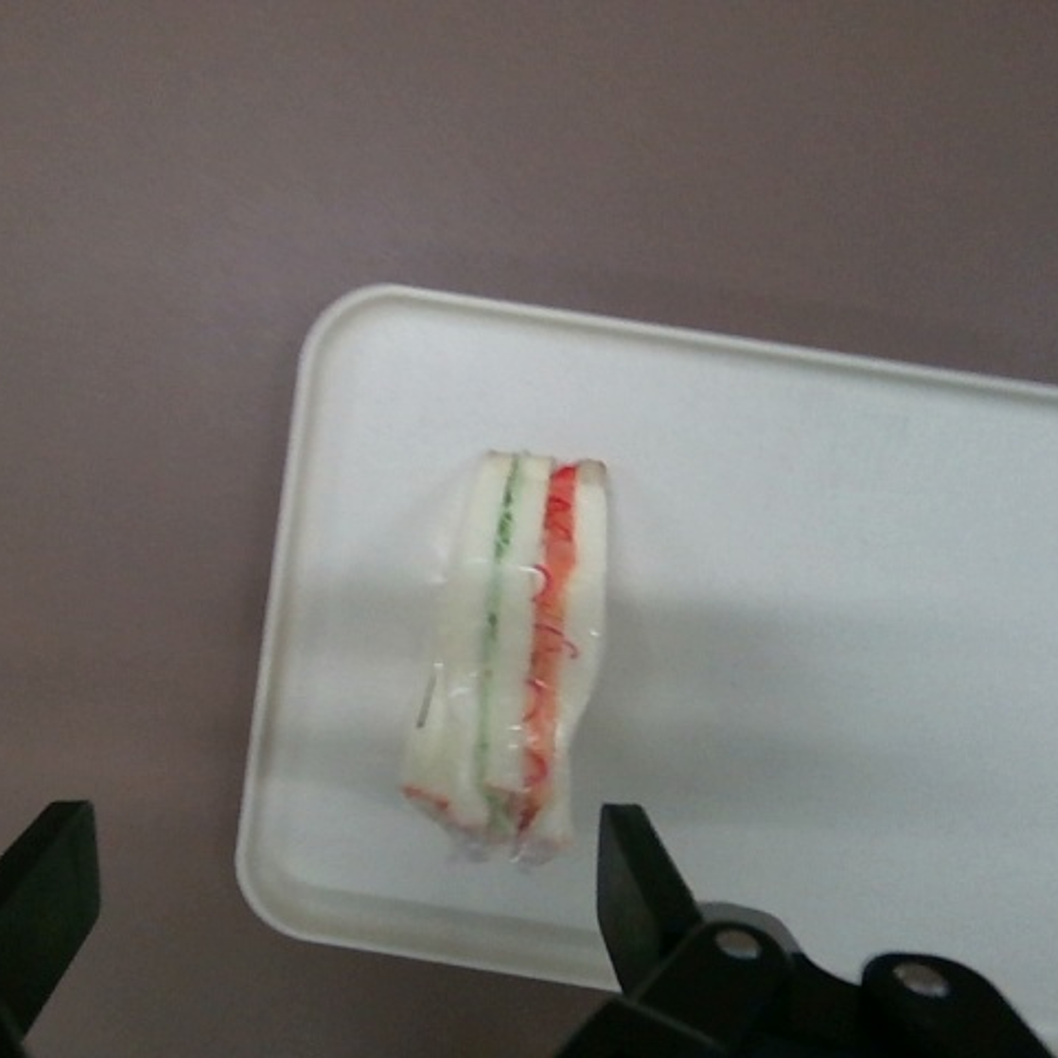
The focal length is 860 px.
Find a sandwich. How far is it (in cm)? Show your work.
Pixel: (514, 653)
Opposite edges: (475, 852), (547, 457)
Size in pixels = sqrt((547 - 475)^2 + (852 - 457)^2) = 402 px
Real size ≈ 14.4 cm
Depth = focal length * real size / size in pixels = 860 * 14.4 / 402 = 30.8 cm
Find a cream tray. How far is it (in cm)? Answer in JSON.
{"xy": [807, 571], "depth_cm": 33.1}
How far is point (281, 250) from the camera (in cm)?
32.8
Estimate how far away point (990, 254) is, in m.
0.315
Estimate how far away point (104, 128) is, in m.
0.325
